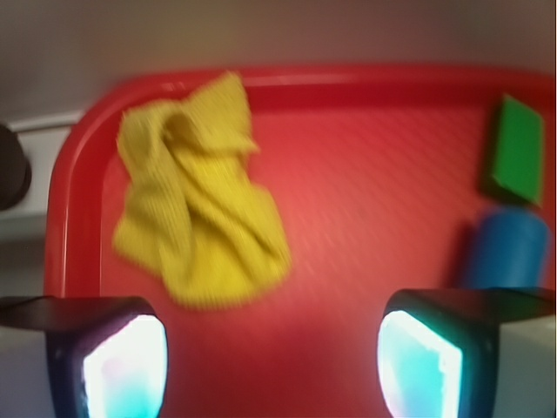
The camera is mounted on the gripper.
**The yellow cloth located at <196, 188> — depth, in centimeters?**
Close to 10.9 cm.

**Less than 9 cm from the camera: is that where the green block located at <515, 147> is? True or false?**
False

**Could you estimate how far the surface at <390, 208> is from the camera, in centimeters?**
It's about 14.4 cm away.

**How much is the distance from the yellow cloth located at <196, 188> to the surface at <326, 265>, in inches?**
I'd say 2.8 in.

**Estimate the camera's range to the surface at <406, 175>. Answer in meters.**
Its depth is about 0.149 m.

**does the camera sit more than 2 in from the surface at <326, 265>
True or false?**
True

